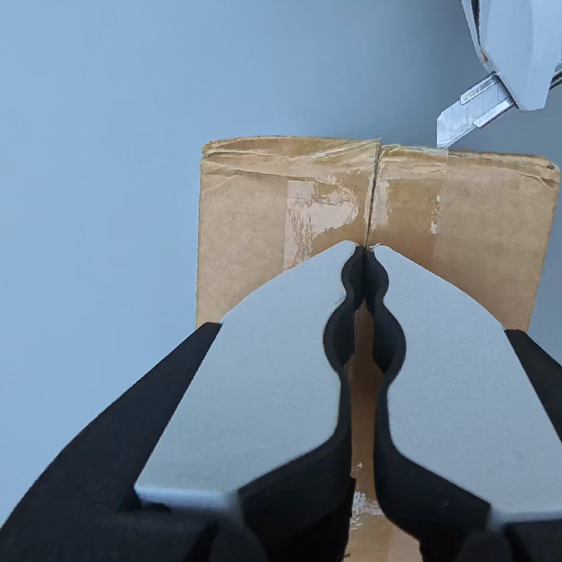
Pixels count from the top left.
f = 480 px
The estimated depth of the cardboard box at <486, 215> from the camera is 0.132 m.
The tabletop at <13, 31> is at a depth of 0.304 m.
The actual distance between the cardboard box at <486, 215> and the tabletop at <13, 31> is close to 0.293 m.
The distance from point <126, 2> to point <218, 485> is 0.291 m.
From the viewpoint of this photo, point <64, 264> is 0.331 m away.
